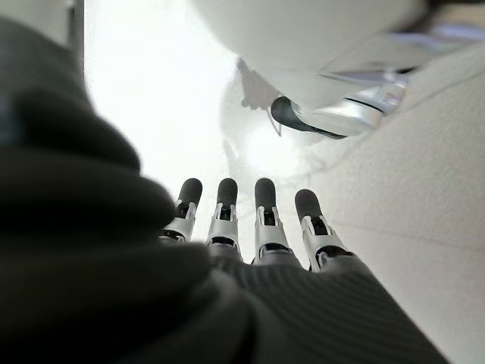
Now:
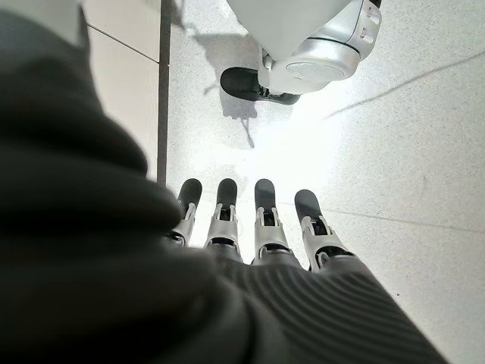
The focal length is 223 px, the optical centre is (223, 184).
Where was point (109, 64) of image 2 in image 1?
out of view
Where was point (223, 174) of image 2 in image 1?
hidden
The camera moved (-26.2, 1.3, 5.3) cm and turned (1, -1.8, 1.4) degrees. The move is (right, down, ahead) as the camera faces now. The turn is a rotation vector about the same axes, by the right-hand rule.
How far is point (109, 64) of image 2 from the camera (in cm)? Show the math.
Match in image 1: out of view, so can't triangulate
Estimated depth ≈ 34.4 cm
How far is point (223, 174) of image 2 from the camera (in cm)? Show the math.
Match in image 1: hidden, so can't triangulate
Estimated depth ≈ 58.2 cm
